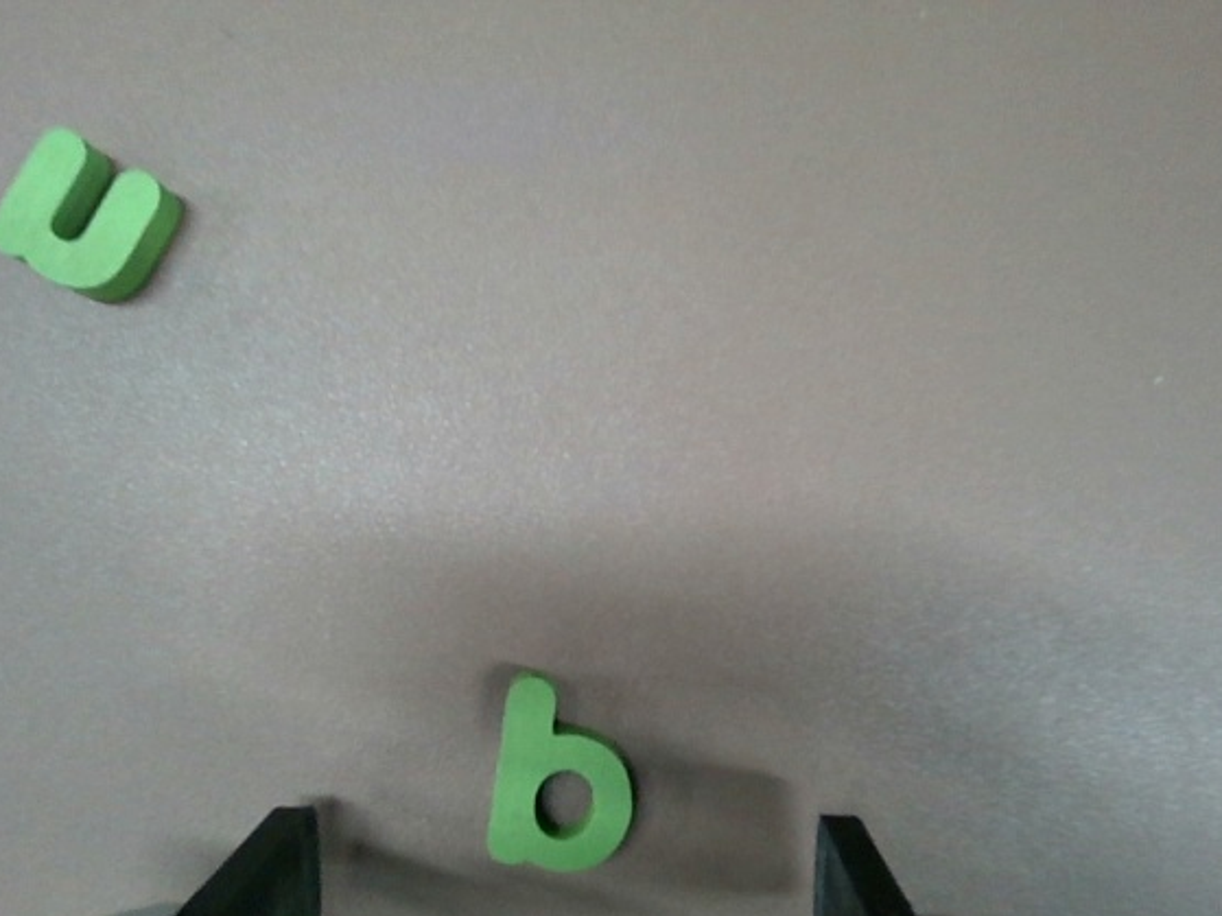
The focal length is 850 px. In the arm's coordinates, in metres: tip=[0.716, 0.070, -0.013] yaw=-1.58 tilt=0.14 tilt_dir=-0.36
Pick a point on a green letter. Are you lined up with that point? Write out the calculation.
Green letter: at (538, 748)
Spot straight below the gripper: (568, 854)
Offset right in the image ≈ -0.003 m
Offset up in the image ≈ 0.025 m
Image right, in the arm's axes = (cos(yaw), sin(yaw)) = (cos(-1.58), sin(-1.58)) = (-0.009, -1.000)
Image up, in the arm's axes = (-sin(yaw), cos(yaw)) = (1.000, -0.009)
Move = offset right × image right + offset up × image up = -0.003 × (-0.009, -1.000) + 0.025 × (1.000, -0.009) = (0.025, 0.003) m
Goal = tip + move = (0.716, 0.070) + (0.025, 0.003) = (0.741, 0.073) m
Distance to move = √(0.025² + 0.003²) = 0.025 m
Lined up (within 0.02 m)? 0.025 ≥ 0.02, so no
